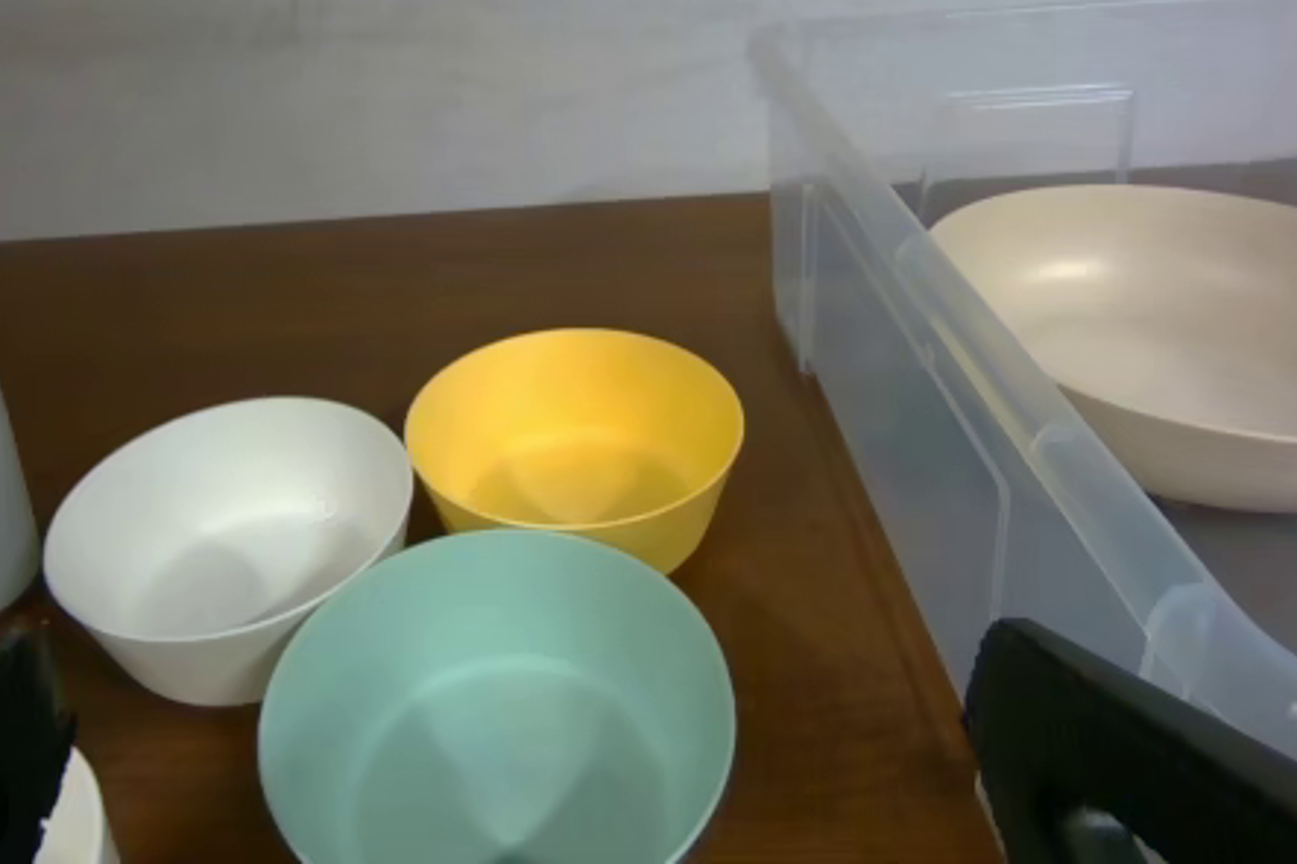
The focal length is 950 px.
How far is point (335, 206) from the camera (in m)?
0.622
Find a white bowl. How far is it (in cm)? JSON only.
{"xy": [241, 511], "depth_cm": 36.5}
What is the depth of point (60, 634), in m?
0.330
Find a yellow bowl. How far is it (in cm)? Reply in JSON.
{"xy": [578, 426], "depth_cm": 39.8}
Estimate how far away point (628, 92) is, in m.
0.586
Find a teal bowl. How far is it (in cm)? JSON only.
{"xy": [496, 730], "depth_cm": 28.0}
